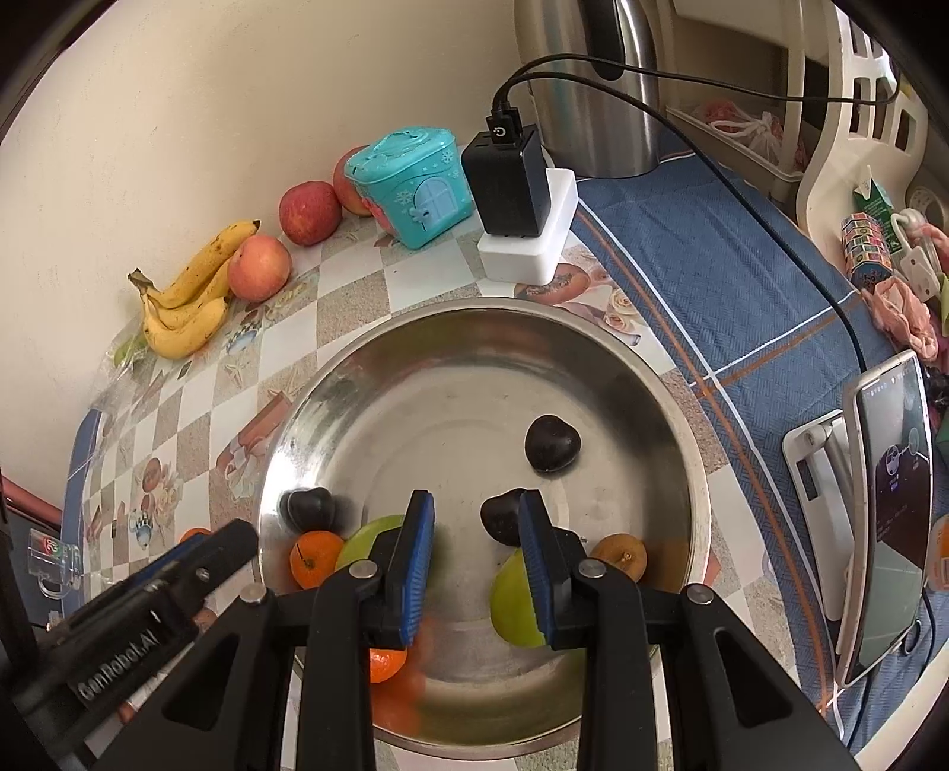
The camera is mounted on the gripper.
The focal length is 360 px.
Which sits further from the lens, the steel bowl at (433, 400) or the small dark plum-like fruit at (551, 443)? the steel bowl
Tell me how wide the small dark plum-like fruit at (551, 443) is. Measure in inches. 1.0 in
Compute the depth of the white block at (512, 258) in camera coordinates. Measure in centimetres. 22.1 cm
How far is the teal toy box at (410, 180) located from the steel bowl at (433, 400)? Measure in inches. 6.5 in
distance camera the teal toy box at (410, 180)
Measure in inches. 9.0 in
